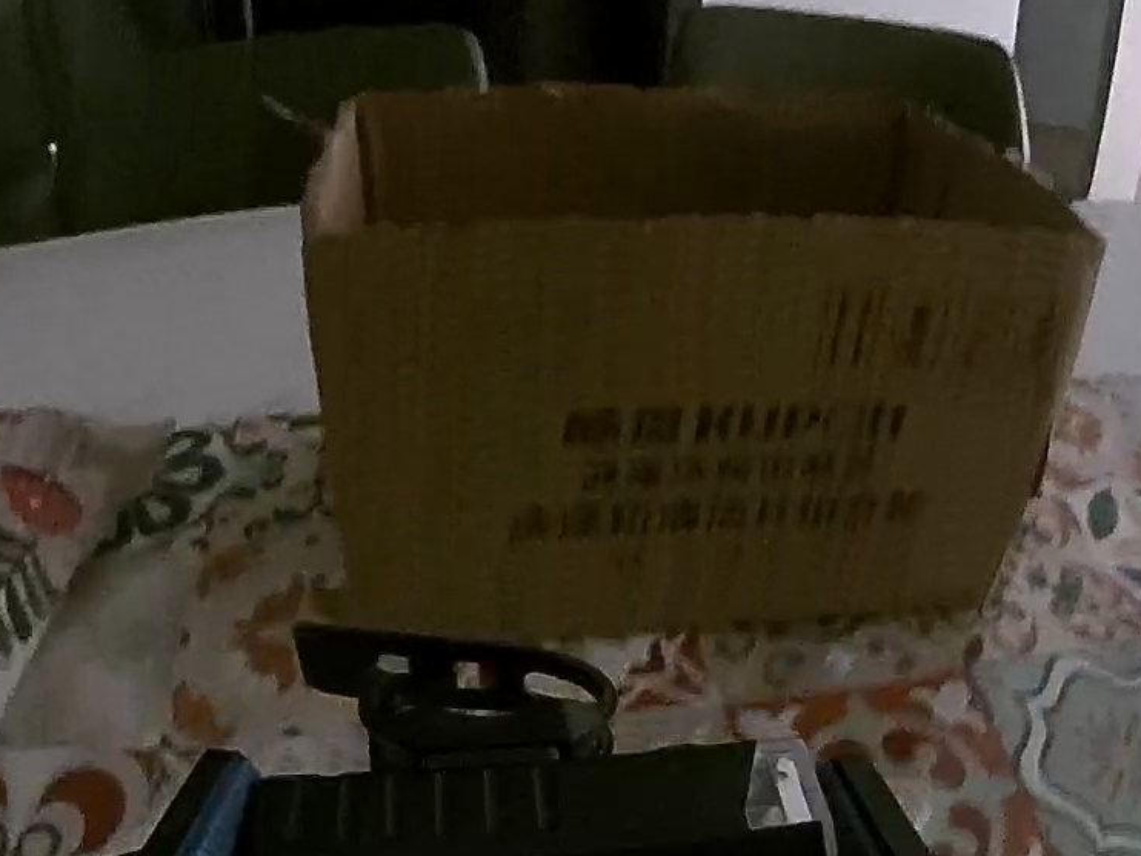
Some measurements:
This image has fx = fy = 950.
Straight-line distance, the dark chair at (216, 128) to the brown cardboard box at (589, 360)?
57.2 cm
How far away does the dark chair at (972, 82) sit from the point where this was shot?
Close to 80.0 cm.
